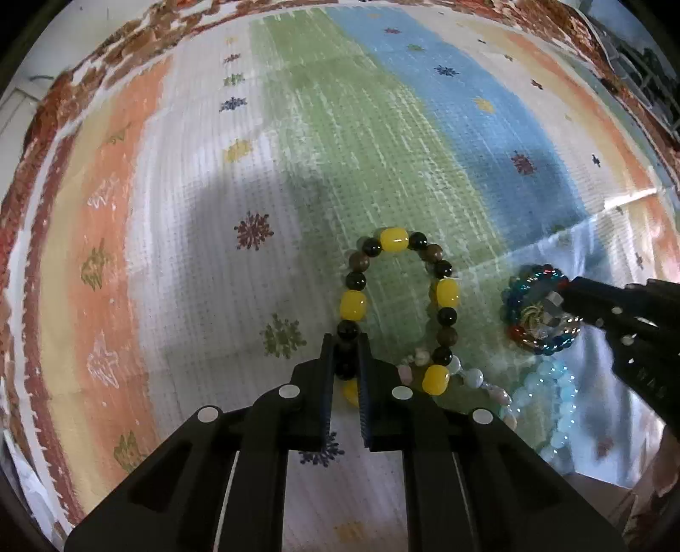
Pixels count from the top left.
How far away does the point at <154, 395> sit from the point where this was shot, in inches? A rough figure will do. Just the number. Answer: 4
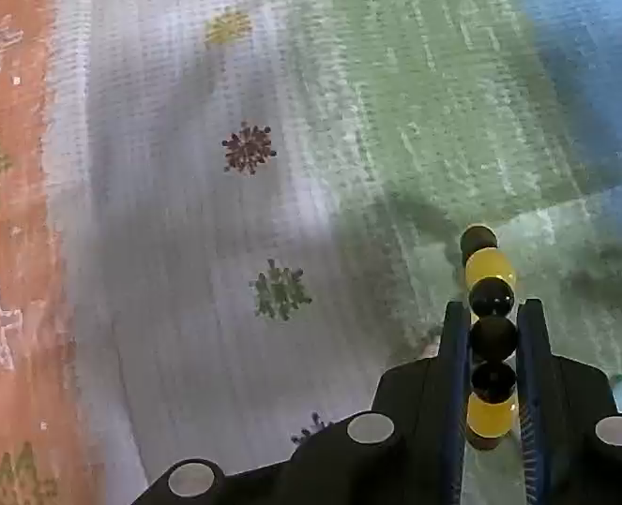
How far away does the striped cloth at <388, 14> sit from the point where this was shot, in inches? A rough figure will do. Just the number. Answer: 9
